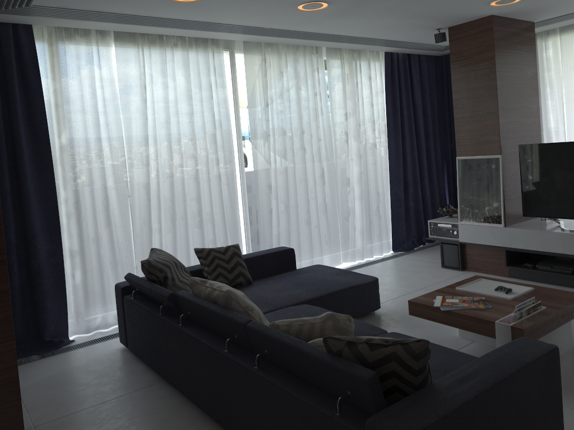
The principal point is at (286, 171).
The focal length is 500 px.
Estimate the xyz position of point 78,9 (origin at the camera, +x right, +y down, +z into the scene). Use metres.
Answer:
(-1.51, -1.17, 3.57)

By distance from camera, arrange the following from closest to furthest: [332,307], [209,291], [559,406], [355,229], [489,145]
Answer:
[559,406] → [209,291] → [332,307] → [489,145] → [355,229]

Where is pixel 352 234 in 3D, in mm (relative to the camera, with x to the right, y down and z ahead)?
(781, 760, 5924)

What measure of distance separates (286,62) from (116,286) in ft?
9.48

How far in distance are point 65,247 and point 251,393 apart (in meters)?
2.51

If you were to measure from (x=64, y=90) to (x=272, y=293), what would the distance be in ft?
7.70

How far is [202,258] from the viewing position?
4.05m

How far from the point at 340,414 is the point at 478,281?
2.18 m

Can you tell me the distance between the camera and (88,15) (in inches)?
147

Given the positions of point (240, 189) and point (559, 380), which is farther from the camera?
point (240, 189)

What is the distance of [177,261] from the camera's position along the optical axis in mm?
3721

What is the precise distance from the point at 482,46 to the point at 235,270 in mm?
3195

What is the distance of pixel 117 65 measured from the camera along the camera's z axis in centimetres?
435

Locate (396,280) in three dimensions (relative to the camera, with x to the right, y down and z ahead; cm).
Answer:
(111, 112, 505)

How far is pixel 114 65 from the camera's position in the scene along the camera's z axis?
4339 millimetres

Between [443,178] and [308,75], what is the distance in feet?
8.64

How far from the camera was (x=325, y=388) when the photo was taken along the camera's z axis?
1961 mm

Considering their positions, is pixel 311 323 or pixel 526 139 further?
pixel 526 139

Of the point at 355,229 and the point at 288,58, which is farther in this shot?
the point at 355,229

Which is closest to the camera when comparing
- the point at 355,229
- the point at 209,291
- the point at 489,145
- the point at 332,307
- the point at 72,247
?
the point at 209,291

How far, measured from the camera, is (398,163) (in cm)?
636

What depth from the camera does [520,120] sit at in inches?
197

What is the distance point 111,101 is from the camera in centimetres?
431
